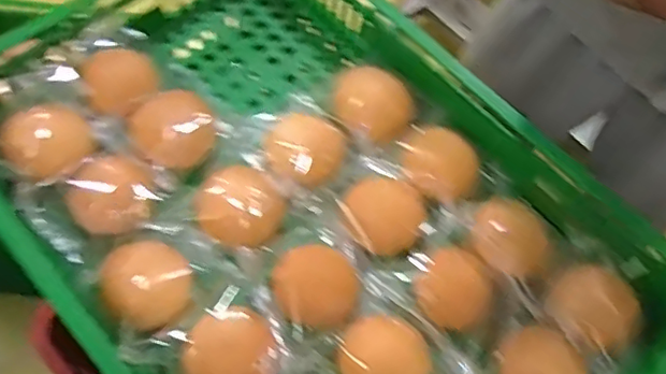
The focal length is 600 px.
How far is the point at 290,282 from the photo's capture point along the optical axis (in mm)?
525

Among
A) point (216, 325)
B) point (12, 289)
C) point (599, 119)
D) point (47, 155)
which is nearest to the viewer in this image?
point (216, 325)

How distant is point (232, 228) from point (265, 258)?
41 millimetres

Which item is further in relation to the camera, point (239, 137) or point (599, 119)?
point (599, 119)

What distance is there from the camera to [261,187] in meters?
0.558

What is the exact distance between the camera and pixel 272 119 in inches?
23.42

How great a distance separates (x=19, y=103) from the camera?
591 millimetres

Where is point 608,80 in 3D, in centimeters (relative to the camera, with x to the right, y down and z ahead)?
(36.0, -14.0, 79.0)

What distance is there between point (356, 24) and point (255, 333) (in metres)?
0.354

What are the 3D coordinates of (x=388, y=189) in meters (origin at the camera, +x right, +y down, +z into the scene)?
(0.057, 0.003, 0.618)

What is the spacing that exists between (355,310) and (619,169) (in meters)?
0.610

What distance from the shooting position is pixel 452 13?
162.9 centimetres

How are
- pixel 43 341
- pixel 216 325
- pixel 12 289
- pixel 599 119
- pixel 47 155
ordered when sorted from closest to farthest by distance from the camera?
pixel 216 325
pixel 47 155
pixel 43 341
pixel 599 119
pixel 12 289

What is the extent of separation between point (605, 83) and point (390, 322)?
0.494 metres

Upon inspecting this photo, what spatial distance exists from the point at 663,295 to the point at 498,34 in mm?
470

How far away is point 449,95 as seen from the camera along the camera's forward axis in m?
0.612

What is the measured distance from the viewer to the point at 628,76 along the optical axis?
755 millimetres

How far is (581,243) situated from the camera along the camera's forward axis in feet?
1.873

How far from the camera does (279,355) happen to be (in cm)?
51.0

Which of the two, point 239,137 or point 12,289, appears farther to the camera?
point 12,289

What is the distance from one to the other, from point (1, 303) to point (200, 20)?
975mm

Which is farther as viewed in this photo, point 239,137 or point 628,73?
point 628,73

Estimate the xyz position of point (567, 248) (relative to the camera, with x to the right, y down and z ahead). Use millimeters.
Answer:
(218, 57, 562)
